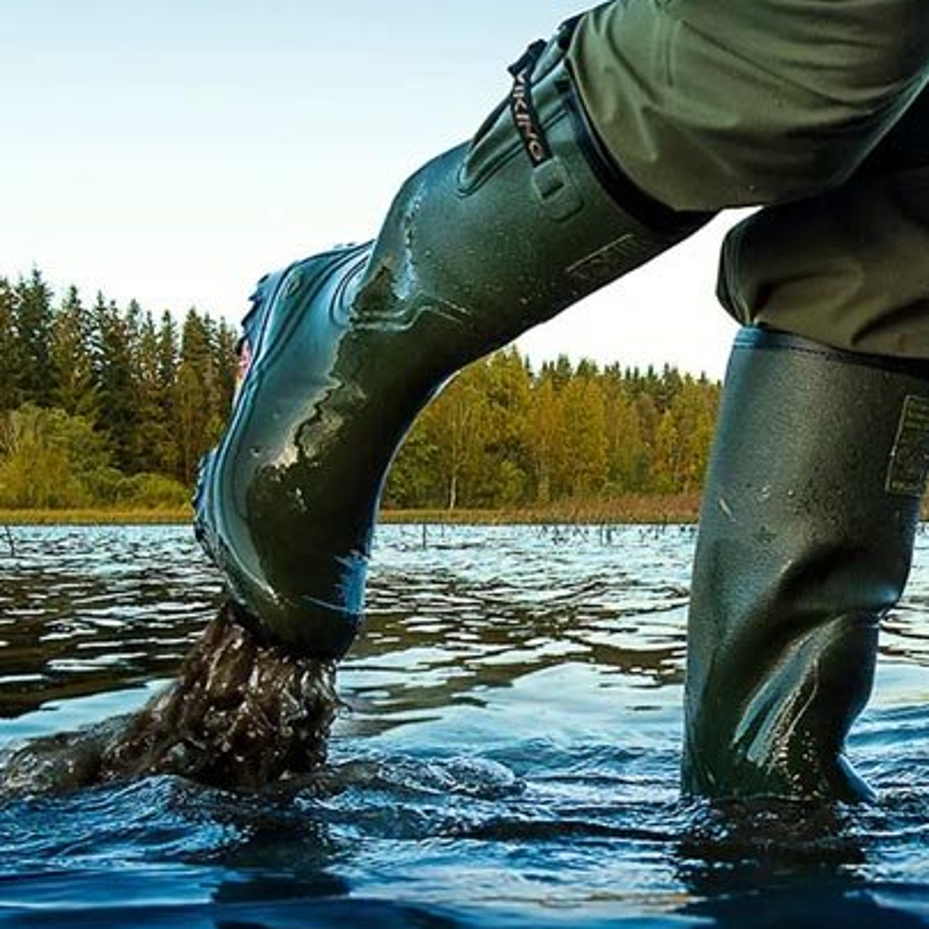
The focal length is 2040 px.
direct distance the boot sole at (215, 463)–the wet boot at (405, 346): 0.2 m
